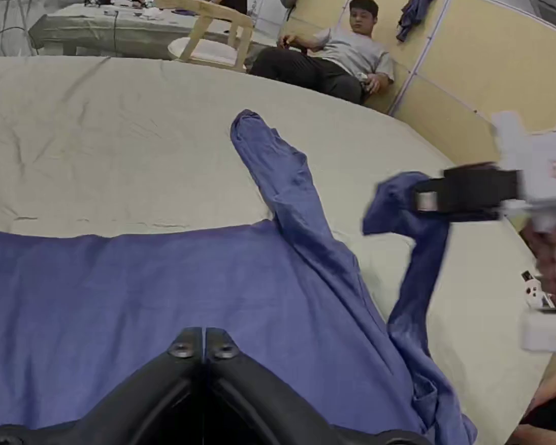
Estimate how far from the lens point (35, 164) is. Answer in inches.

11.5 inches.

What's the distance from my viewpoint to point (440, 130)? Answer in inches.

59.6 inches.

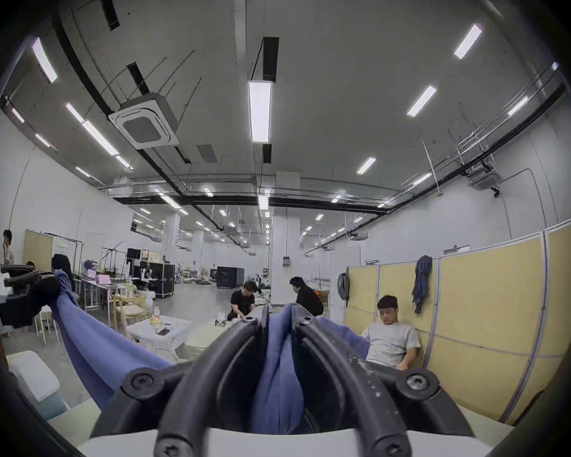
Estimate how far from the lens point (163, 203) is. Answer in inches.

227.3 inches.

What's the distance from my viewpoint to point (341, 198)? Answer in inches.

267.2 inches.

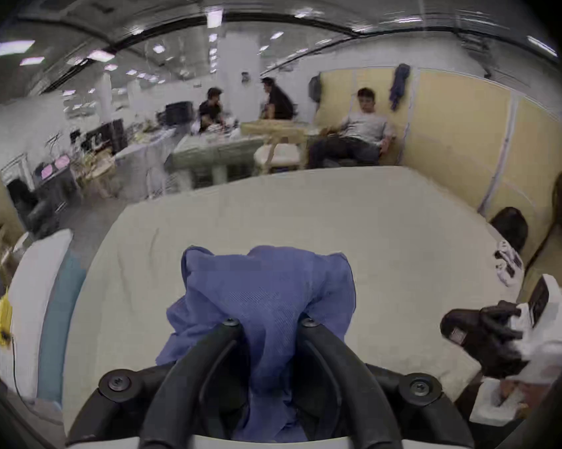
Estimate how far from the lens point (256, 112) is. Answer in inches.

216.5 inches.

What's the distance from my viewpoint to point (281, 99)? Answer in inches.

100.2 inches.

